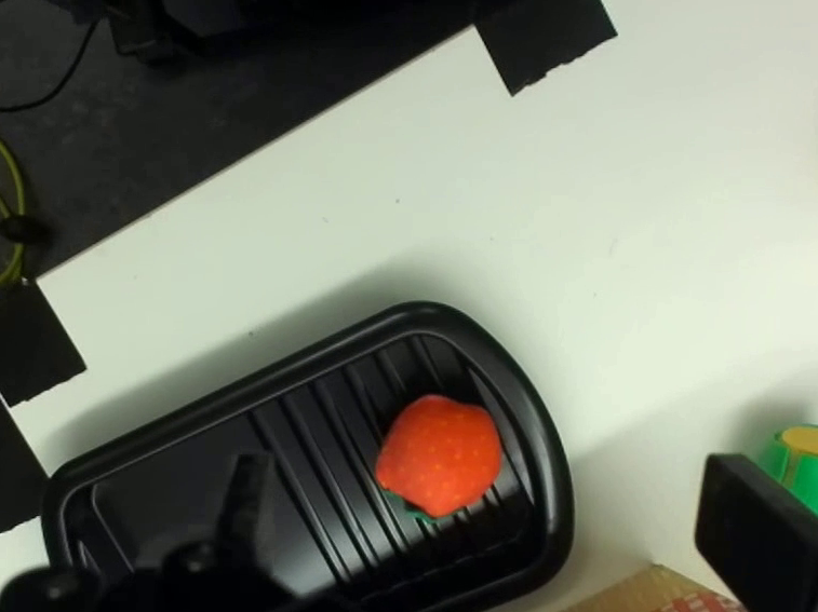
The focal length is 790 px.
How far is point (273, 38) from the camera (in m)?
1.103
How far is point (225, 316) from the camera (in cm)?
38.7
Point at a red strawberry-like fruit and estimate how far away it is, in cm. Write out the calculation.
Position in the image: (439, 461)
Opposite edges: (410, 504), (474, 405)
Apparent size = sqrt((474 - 410)^2 + (504 - 405)^2) = 118 px
Actual size ≈ 5.2 cm
Distance = focal length * actual size / apparent size = 790 * 5.2 / 118 = 34.8 cm
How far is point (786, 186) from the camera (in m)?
0.346
